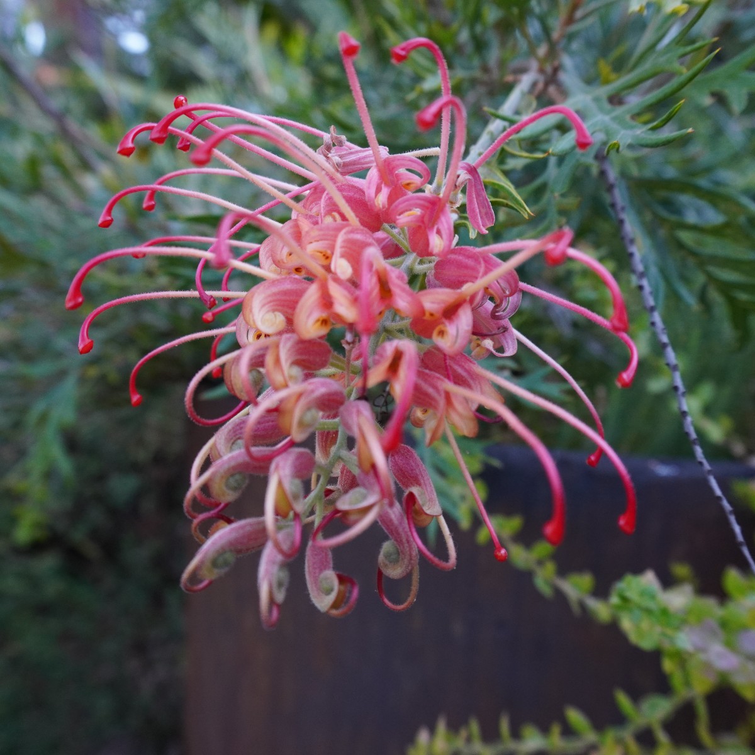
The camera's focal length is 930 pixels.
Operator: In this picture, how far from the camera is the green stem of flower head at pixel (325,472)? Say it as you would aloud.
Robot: Sixteen centimetres.
